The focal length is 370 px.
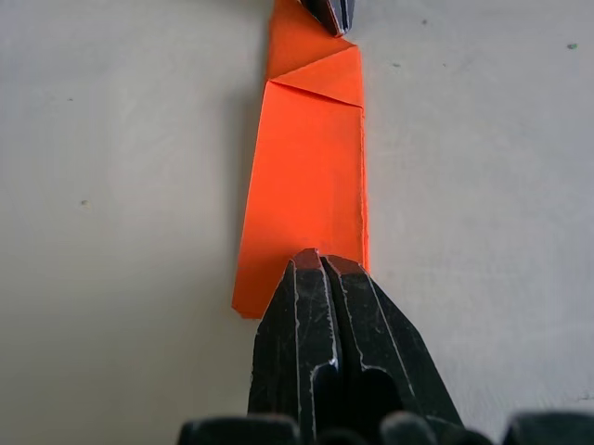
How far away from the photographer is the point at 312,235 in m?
0.106

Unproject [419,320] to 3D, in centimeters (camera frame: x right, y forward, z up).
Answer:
(3.4, 10.1, -2.8)

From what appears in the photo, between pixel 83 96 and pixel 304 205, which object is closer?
pixel 304 205

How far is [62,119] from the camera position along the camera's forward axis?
0.439 feet

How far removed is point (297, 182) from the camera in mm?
112

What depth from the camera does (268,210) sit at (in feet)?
0.351

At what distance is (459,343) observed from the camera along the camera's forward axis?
99 mm

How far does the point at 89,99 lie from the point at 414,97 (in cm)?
12.3

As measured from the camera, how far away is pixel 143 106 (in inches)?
5.38

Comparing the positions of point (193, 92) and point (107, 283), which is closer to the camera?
point (107, 283)

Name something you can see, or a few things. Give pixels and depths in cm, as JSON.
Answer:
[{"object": "paper", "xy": [311, 176], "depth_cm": 11.4}]

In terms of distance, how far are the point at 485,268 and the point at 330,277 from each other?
0.056 metres

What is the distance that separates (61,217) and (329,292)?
93mm

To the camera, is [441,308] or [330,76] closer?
[441,308]

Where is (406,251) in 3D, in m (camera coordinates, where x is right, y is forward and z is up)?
(0.033, 0.109, -0.009)

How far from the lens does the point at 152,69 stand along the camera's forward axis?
145mm

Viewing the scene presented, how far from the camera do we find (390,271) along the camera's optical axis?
0.106 meters

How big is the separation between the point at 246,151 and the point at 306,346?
0.084 metres
